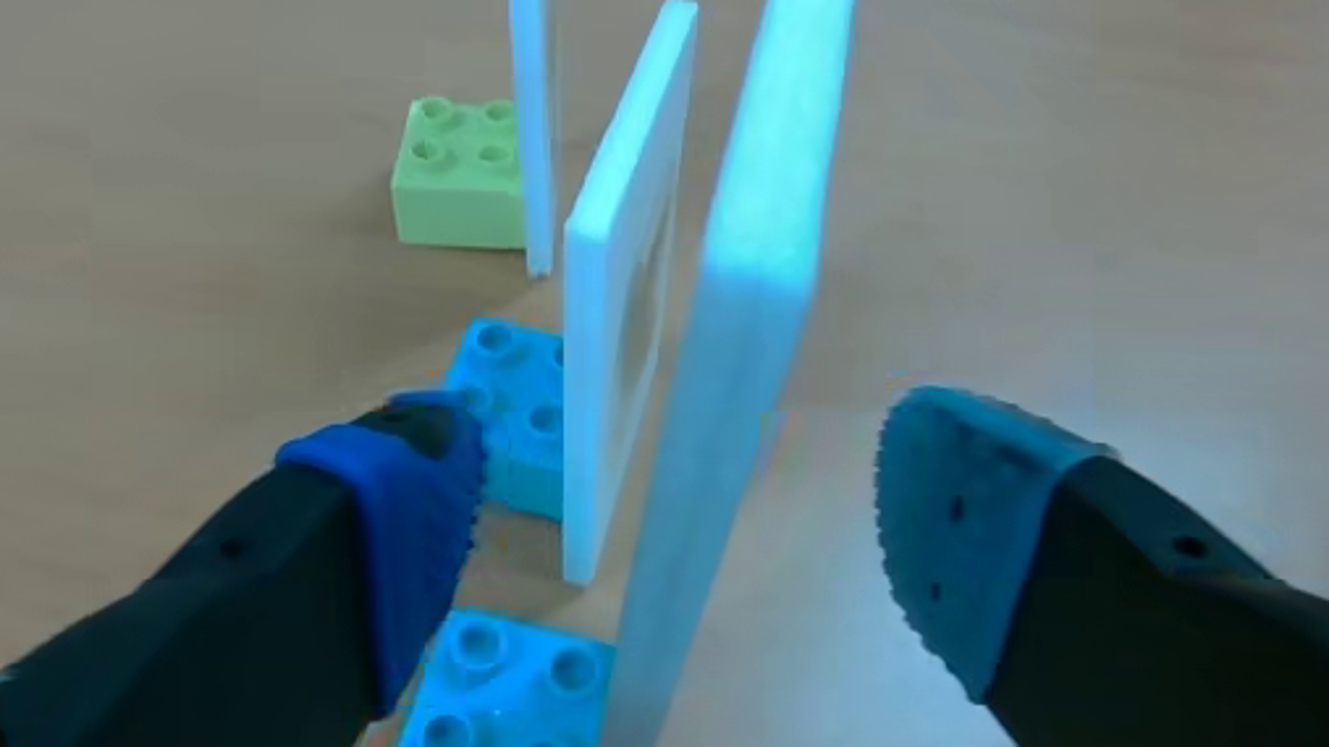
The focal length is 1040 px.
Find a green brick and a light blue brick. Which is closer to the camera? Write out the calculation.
Green brick: pixel (457, 176), depth ~ 24.2 cm
Light blue brick: pixel (501, 706), depth ~ 16.3 cm
Depths: 16.3 < 24.2
Closer to the camera: light blue brick
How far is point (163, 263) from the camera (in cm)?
24.2
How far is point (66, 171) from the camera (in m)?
0.258
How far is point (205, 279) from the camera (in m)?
0.240
